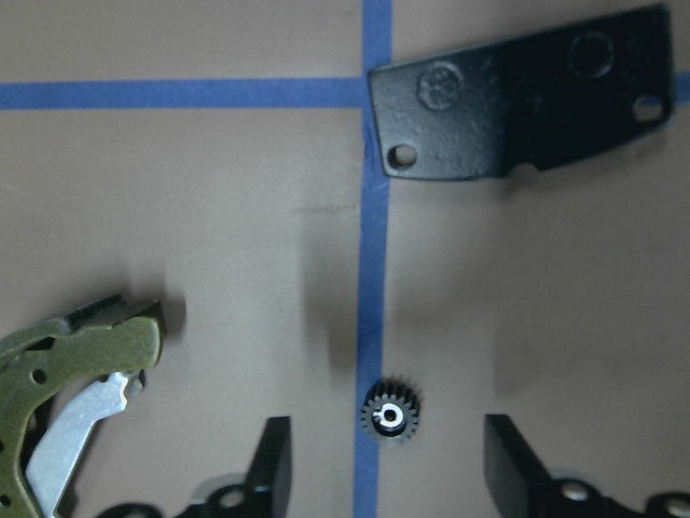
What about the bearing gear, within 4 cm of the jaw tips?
yes
